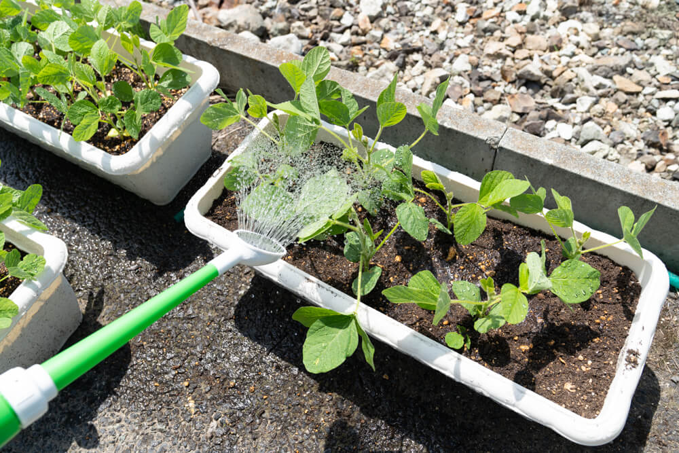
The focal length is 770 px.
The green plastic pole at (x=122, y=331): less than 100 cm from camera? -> yes
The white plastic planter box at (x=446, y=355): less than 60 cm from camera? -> no
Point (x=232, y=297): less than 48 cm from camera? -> no
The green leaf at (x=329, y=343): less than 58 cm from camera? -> no
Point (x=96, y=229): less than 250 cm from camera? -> yes
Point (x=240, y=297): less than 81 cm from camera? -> no
